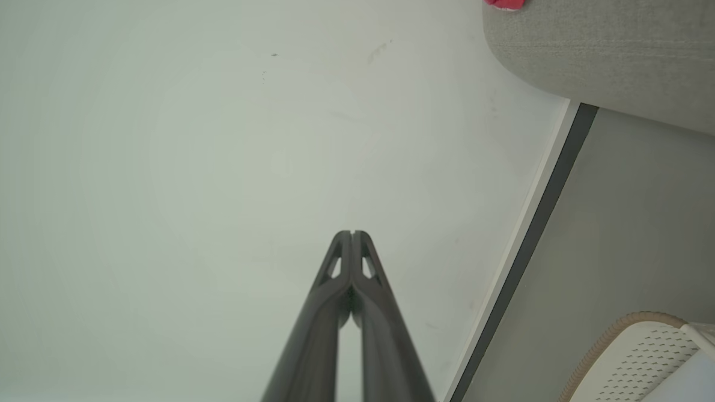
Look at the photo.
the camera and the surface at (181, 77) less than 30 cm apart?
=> No.
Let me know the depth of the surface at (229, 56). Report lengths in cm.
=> 47.9
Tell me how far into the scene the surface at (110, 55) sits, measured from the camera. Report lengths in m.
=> 0.464
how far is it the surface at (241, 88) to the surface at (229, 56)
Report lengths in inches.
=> 2.0
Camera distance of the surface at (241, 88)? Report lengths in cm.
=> 50.1
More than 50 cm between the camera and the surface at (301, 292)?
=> Yes.
